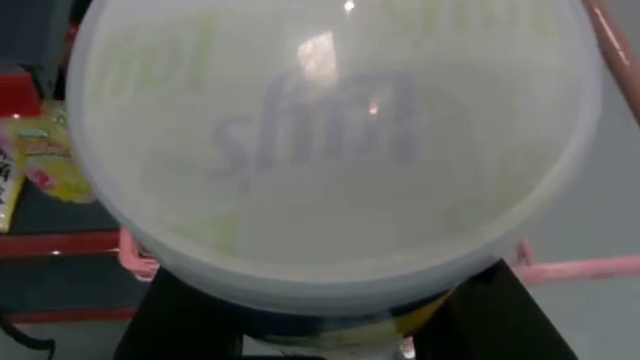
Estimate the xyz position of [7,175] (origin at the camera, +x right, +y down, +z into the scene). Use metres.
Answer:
(-0.507, -0.007, 0.681)

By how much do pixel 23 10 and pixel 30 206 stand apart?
0.440 meters

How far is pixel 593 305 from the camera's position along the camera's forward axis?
4.286 ft

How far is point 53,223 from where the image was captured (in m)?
0.688

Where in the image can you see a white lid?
(333, 98)

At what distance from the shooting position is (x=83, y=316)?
1.041m

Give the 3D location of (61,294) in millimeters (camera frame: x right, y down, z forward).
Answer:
(-610, 271, 1009)

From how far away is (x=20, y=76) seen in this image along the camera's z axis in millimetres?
336

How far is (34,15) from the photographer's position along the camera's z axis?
0.357 meters

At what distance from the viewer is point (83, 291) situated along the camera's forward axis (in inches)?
40.11

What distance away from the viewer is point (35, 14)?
358 millimetres

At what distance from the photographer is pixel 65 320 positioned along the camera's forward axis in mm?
1048

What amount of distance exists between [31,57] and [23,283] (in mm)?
878
